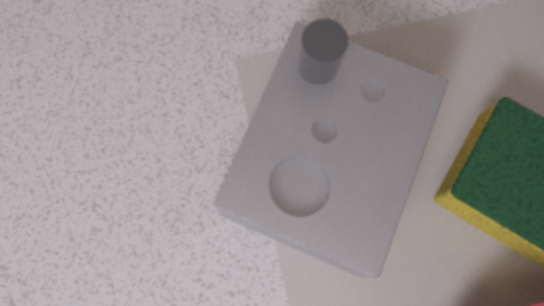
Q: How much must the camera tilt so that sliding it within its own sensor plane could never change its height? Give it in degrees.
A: 12°
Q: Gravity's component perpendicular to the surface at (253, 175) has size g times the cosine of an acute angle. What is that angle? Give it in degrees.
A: 0°
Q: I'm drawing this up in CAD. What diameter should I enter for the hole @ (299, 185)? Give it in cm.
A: 3.4 cm
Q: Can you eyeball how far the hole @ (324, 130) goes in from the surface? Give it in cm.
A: 0.7 cm
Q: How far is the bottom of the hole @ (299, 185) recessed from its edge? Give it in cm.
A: 0.9 cm
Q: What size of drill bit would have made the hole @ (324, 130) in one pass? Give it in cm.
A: 1.5 cm
